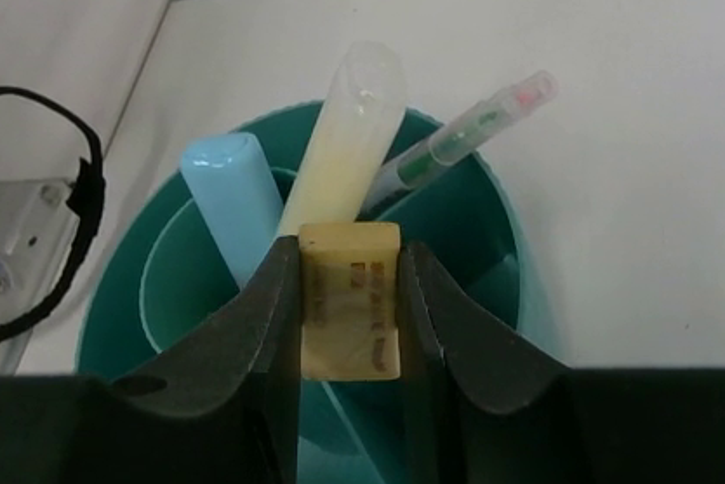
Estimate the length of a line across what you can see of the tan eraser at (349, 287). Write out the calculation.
Physical span ≈ 3.2 cm
Opposite edges: (349, 223), (349, 380)
Span in the image = 380 − 223 = 157 px
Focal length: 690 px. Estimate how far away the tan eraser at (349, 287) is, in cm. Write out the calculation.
Distance = focal length × physical span / span in the image = 690 × 3.2 / 157 = 14.1 cm
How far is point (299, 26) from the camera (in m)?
0.427
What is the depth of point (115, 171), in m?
0.416
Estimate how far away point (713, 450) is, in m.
0.032
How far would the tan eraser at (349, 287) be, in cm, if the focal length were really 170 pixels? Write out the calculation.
Distance = focal length × physical span / span in the image = 170 × 3.2 / 157 = 3.5 cm
